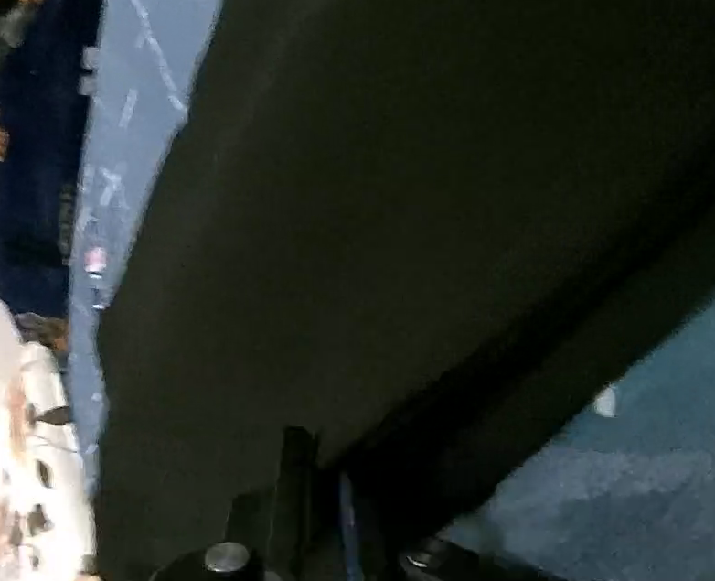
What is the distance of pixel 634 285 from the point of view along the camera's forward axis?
6.9 centimetres

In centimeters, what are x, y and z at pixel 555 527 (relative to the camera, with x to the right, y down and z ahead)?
(3.3, 3.8, 8.2)

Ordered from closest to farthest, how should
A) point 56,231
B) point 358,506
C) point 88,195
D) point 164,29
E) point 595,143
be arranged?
point 595,143 → point 358,506 → point 164,29 → point 88,195 → point 56,231

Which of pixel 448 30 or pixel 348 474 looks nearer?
pixel 448 30

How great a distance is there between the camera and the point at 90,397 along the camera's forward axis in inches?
22.34

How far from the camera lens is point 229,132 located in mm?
152

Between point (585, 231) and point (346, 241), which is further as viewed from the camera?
point (346, 241)

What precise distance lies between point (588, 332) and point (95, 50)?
0.493 m

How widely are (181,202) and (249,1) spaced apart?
0.074 m

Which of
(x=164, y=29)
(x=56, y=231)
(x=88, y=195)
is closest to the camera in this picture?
(x=164, y=29)

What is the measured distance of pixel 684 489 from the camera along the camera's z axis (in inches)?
2.52

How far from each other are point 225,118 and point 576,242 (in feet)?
0.386

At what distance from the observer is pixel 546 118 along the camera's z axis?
7.3cm

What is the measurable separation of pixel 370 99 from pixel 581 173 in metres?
0.045

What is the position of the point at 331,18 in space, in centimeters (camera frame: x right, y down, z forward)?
(-0.5, -5.5, 10.6)

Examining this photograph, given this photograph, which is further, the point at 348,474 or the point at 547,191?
the point at 348,474

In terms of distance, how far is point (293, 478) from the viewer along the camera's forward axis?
0.337 feet

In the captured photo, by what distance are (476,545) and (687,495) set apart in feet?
0.143

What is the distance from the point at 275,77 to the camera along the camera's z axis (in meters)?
0.124

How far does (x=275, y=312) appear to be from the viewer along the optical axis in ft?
0.444

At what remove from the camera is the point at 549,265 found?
2.98 inches

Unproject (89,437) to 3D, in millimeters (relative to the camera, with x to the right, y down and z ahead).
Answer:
(-333, 184, 629)
